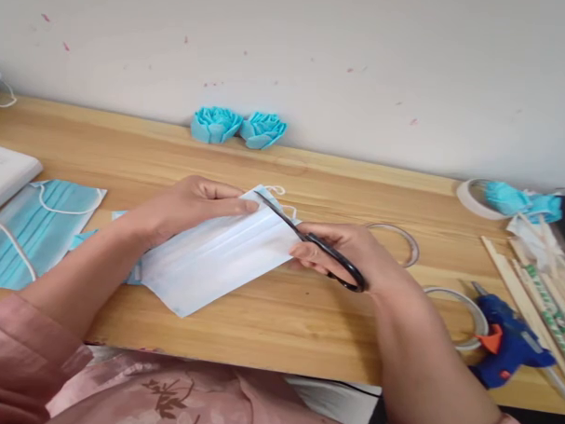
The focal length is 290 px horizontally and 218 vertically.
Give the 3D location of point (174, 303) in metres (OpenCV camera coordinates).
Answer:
(-0.108, 0.122, 0.270)

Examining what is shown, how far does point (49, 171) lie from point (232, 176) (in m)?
0.233

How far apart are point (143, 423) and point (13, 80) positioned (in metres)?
0.528

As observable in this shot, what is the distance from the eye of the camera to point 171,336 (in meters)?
0.260

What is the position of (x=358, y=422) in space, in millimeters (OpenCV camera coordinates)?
(115, 422, 442)

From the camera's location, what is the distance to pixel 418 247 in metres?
0.425

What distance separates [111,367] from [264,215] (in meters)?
0.375

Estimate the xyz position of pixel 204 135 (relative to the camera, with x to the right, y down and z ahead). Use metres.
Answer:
(-0.111, -0.143, 0.413)

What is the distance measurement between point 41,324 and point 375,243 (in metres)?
0.290

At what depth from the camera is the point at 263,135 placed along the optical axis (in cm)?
41.6

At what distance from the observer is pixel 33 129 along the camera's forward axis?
13.55 inches

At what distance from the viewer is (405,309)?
0.273m

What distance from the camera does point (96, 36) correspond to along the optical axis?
31.6 centimetres

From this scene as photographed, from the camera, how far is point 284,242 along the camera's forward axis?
0.282 metres

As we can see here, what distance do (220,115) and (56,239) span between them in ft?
0.975

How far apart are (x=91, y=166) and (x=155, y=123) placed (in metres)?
0.132

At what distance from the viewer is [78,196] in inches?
12.14

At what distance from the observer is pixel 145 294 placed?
0.272 m

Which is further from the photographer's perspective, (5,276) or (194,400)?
(5,276)
